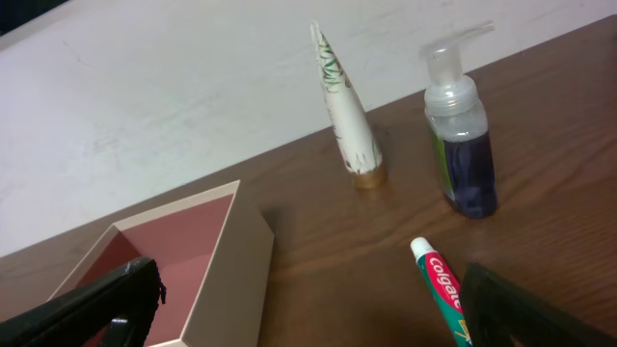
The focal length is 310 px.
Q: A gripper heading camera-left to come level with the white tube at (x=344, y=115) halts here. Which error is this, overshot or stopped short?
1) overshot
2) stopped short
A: 1) overshot
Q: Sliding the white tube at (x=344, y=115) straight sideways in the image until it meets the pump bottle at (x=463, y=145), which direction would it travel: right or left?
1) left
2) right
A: 2) right
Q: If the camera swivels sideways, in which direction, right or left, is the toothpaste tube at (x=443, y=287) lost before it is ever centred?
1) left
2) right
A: 1) left
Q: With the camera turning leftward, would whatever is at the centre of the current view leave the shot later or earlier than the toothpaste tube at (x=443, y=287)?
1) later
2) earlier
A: 1) later
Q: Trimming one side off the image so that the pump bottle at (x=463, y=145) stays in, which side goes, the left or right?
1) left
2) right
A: 1) left
